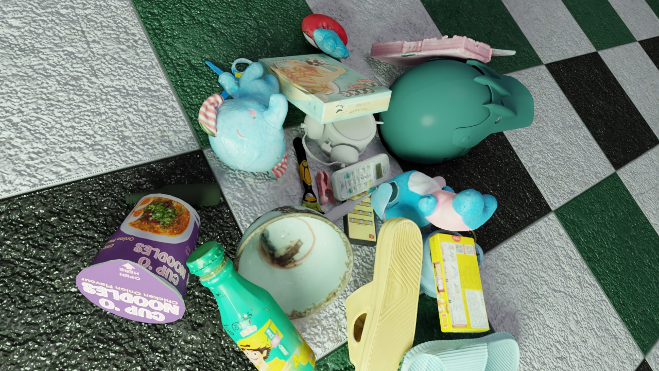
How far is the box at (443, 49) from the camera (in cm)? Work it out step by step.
Edges: (370, 57), (514, 50)
Physical span across the view ≈ 28.6 cm
Span in pixels = sqrt((514 - 370)^2 + (57 - 50)^2) = 144 px
Focal length ≈ 470 px
Depth = focal length * physical span / span in pixels = 470 * 28.6 / 144 = 93.3 cm
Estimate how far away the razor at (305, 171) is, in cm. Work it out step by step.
Edges: (296, 136), (319, 212)
Physical span across the view ≈ 13.0 cm
Span in pixels = sqrt((319 - 296)^2 + (212 - 136)^2) = 79 px
Depth = focal length * physical span / span in pixels = 470 * 13.0 / 79 = 77.3 cm
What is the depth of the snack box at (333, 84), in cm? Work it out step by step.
Edges: (266, 58), (370, 114)
Physical span across the view ≈ 19.9 cm
Span in pixels = sqrt((370 - 266)^2 + (114 - 58)^2) = 118 px
Depth = focal length * physical span / span in pixels = 470 * 19.9 / 118 = 79.3 cm
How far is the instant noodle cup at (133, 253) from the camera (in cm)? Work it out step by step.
Edges: (152, 193), (152, 323)
Physical span across the view ≈ 15.5 cm
Span in pixels = 323 - 193 = 130 px
Depth = focal length * physical span / span in pixels = 470 * 15.5 / 130 = 56.0 cm
